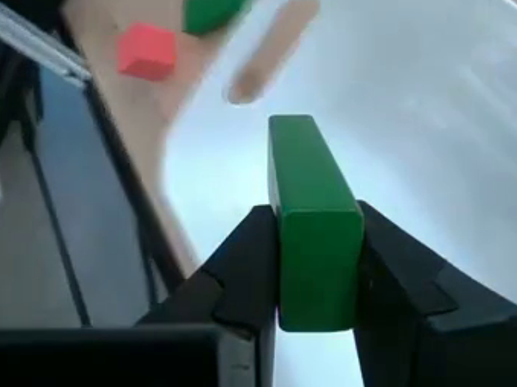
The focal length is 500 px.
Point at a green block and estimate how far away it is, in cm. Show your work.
Position in the image: (311, 218)
Endpoints: (278, 225), (363, 220)
Size in the image = √((363 − 278)² + (225 − 220)²) = 85 px
Real size ≈ 1.5 cm
Distance from the camera = focal length × real size / size in the image = 500 × 1.5 / 85 = 8.8 cm
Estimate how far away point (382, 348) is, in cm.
7.2
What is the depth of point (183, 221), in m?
0.198
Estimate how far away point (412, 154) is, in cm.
21.9
